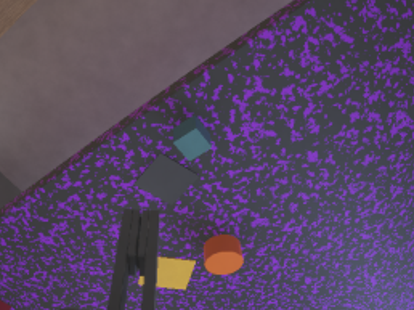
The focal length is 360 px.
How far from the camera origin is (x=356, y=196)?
0.53m

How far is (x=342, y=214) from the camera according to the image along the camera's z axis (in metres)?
0.55

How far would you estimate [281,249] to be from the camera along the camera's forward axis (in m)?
0.58

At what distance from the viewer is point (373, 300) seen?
73.2 cm

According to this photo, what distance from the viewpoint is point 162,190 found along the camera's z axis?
48.3cm

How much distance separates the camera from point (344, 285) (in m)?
0.67

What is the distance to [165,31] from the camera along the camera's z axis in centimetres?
103.4

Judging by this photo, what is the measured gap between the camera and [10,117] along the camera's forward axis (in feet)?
3.76
